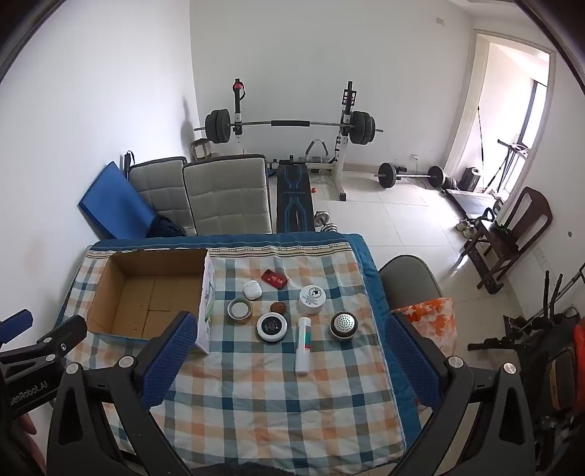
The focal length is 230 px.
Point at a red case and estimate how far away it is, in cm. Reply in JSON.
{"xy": [275, 280], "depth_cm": 61.9}
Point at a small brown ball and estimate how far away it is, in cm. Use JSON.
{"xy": [279, 306], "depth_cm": 55.8}
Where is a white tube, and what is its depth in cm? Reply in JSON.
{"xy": [303, 336], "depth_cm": 50.2}
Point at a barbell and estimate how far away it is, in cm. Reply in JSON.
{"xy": [387, 174], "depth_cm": 216.0}
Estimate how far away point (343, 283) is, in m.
0.606
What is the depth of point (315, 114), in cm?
196.0
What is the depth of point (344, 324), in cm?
49.7
